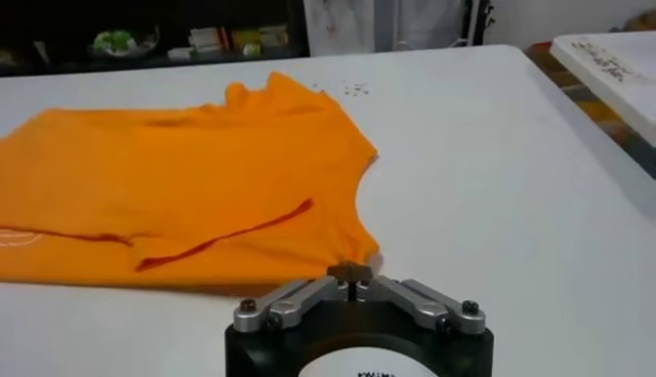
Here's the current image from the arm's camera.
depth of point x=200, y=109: 49.6 centimetres
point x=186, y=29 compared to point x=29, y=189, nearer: Point x=29, y=189
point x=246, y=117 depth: 47.4 centimetres
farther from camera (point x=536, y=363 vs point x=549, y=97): Point x=549, y=97
